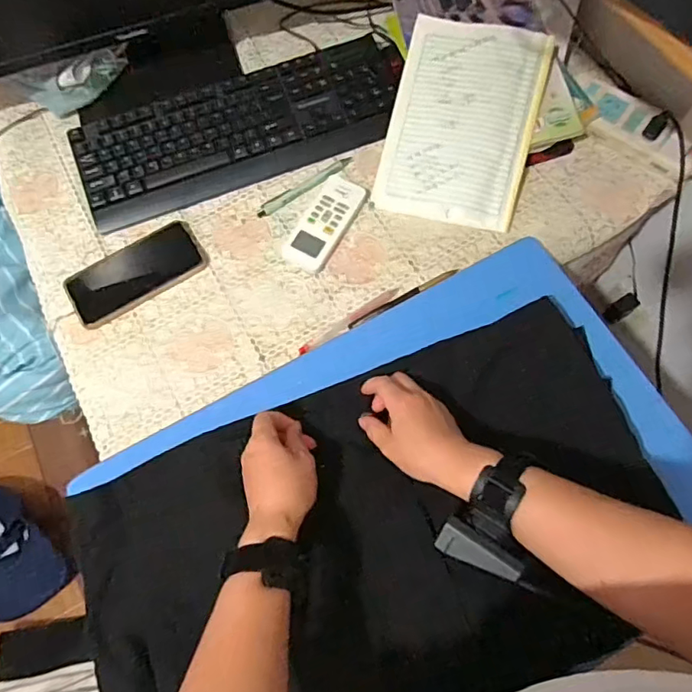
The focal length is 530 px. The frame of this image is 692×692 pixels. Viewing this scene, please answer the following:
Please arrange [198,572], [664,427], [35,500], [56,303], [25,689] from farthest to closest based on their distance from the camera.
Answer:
[35,500], [25,689], [56,303], [664,427], [198,572]

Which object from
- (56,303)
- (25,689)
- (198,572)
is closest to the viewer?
(198,572)

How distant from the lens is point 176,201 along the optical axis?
69.2 centimetres

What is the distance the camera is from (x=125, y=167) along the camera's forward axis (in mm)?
683

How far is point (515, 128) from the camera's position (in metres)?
0.66

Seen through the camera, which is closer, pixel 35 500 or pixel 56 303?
pixel 56 303

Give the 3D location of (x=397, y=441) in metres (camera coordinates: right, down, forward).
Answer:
(0.046, 0.085, 0.476)

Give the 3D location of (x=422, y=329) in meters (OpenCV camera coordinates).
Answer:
(0.084, -0.019, 0.583)

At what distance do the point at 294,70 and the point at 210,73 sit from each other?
0.15 meters

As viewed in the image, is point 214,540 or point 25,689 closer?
point 214,540

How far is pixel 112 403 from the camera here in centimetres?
61.3

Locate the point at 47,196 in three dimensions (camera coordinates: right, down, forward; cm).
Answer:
(-40.0, -20.1, 70.5)

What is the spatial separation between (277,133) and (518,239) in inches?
13.58

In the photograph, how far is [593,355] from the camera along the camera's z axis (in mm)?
593

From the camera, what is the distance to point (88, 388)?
24.45 inches

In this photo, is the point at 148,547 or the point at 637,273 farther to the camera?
the point at 637,273

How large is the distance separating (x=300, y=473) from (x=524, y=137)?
50.1cm

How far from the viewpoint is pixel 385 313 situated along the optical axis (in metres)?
0.62

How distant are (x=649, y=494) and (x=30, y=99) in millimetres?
918

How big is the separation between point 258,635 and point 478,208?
52.7 centimetres

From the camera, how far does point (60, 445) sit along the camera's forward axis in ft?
3.17

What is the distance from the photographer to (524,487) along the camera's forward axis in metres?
0.41

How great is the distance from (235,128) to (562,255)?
460 millimetres
